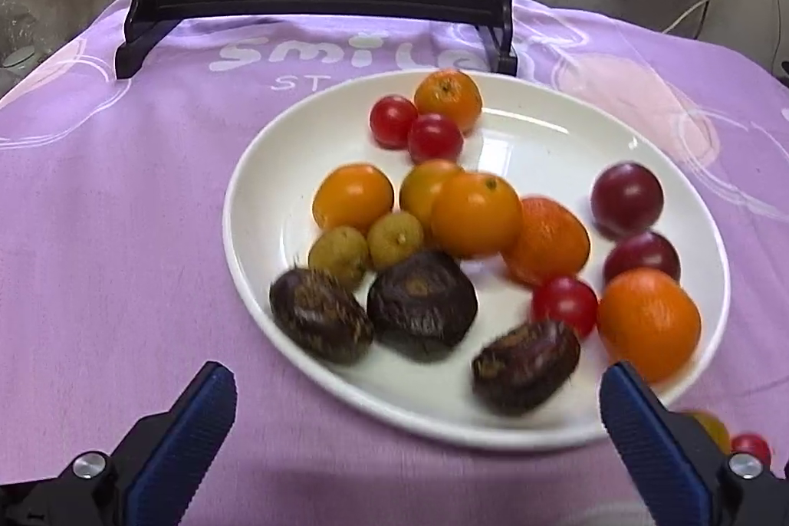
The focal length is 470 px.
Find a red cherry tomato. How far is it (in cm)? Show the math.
Position in the image: (391, 116)
Edges: (381, 146), (401, 95)
Size in pixels = √((401 − 381)² + (146 − 95)²) = 55 px
Physical size ≈ 3.3 cm
Distance = focal length × physical size ÷ size in pixels = 470 × 3.3 ÷ 55 = 28.2 cm
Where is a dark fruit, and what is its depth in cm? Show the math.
Position in the image: (523, 366)
Edges: (487, 403), (566, 323)
Size in pixels = √((566 − 487)² + (403 − 323)²) = 112 px
Physical size ≈ 3.9 cm
Distance = focal length × physical size ÷ size in pixels = 470 × 3.9 ÷ 112 = 16.4 cm
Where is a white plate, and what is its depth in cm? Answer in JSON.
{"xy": [540, 137], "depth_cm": 30.5}
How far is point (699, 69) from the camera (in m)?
0.45
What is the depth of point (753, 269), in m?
0.25
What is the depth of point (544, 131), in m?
0.31
